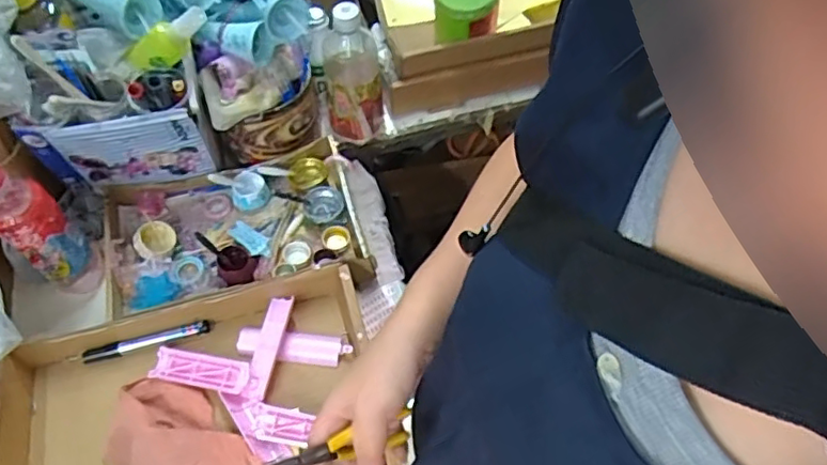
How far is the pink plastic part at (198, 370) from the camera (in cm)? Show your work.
Edges: (156, 361), (249, 379)
Physical size ≈ 10.1 cm
Apparent size = sqrt((249 - 156)^2 + (379 - 361)^2) = 95 px
Focal length ≈ 630 px
Distance = focal length * physical size / apparent size = 630 * 10.1 / 95 = 67.0 cm
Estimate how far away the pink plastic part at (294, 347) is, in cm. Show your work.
Edges: (237, 339), (352, 352)
Physical size ≈ 12.7 cm
Apparent size = sqrt((352 - 237)^2 + (352 - 339)^2) = 116 px
Distance = focal length * physical size / apparent size = 630 * 12.7 / 116 = 69.0 cm
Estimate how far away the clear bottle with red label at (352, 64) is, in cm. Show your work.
Edges: (345, 1), (359, 143)
Physical size ≈ 17.9 cm
Apparent size = sqrt((359 - 345)^2 + (143 - 1)^2) = 143 px
Distance = focal length * physical size / apparent size = 630 * 17.9 / 143 = 78.9 cm
